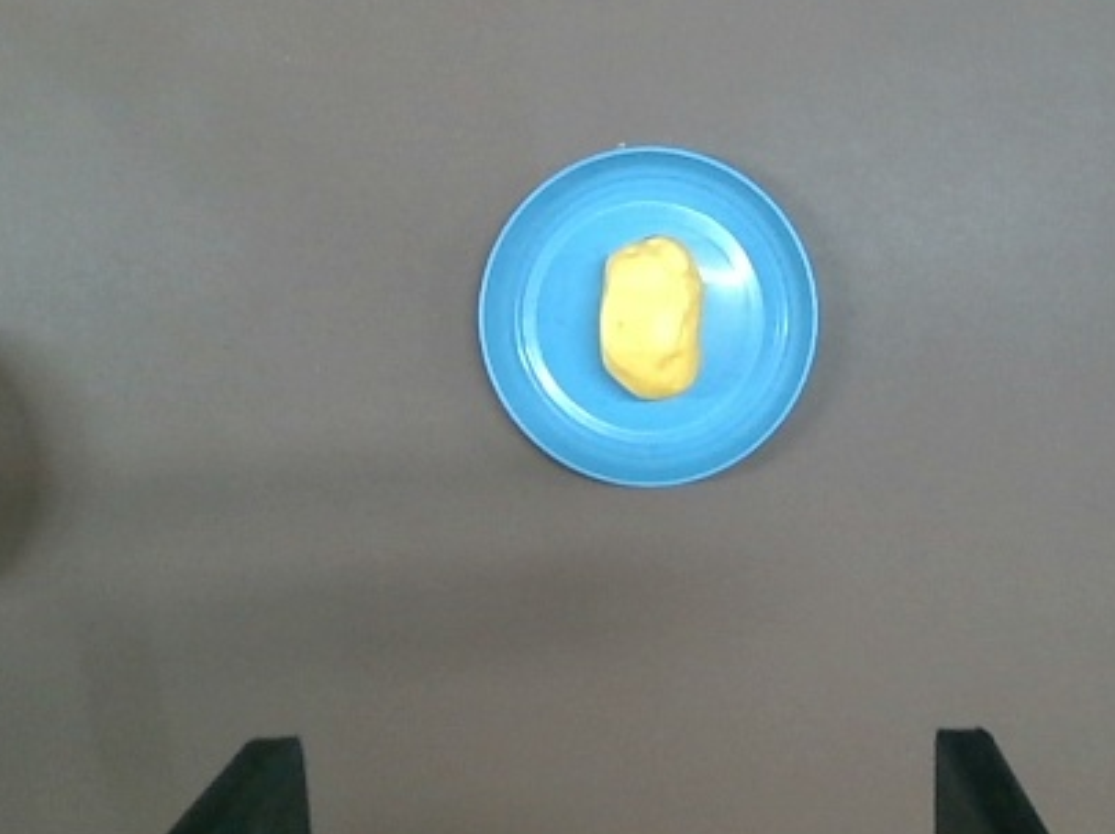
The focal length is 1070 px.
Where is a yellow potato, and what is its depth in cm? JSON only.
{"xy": [651, 301], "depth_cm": 58.7}
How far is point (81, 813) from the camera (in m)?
0.670
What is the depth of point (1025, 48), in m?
0.628
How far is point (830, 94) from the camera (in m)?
0.633
